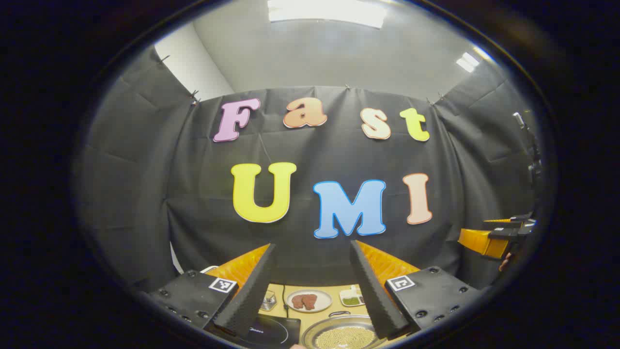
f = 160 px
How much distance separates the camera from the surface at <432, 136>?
0.816 m.

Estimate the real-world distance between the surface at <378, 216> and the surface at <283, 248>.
Close to 0.518 m.

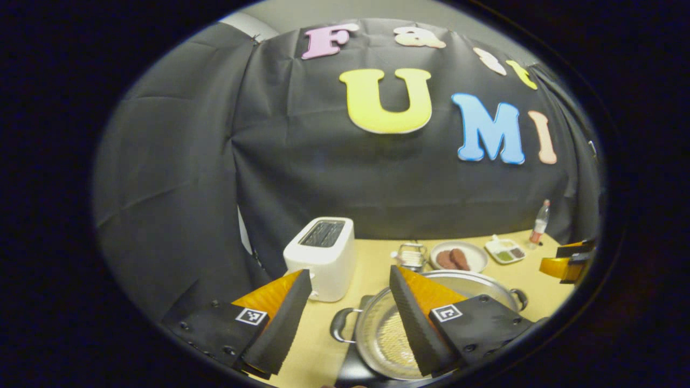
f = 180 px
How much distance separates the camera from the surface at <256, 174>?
0.686 m.

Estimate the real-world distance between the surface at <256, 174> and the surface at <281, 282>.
Close to 0.695 m.

